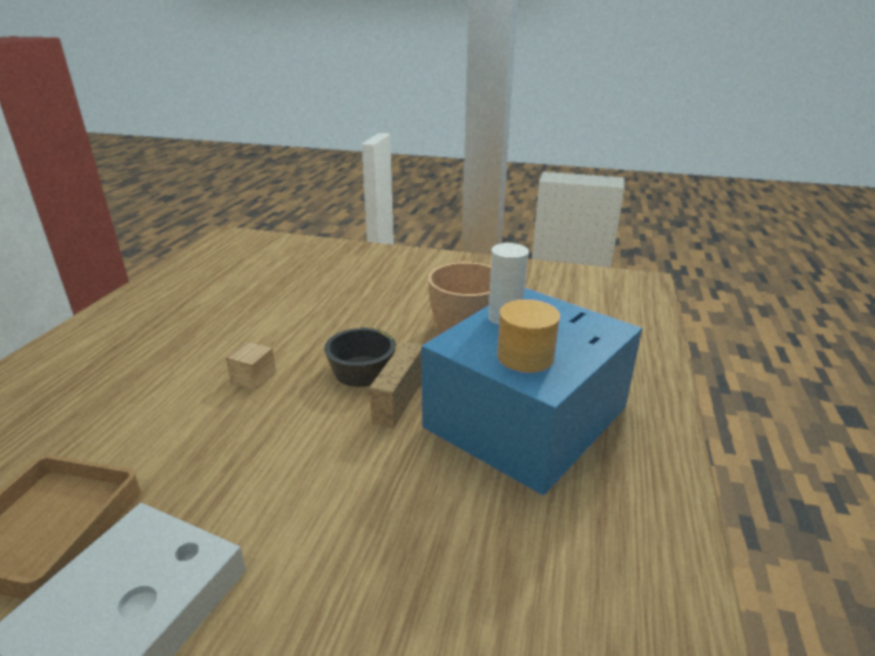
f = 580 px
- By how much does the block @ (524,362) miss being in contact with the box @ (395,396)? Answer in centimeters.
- 1.9 centimeters.
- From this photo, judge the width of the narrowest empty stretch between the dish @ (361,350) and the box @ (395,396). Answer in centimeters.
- 0.7 centimeters.
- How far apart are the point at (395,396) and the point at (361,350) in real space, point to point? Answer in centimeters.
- 9.9 centimeters.
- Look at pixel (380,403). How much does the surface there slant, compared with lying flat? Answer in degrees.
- 90°.
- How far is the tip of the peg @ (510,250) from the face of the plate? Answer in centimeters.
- 5.3 centimeters.
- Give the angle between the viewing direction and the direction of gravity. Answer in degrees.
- 60°.
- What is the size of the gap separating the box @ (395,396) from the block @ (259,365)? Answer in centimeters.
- 10.2 centimeters.
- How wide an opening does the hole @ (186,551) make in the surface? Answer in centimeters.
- 1.2 centimeters.
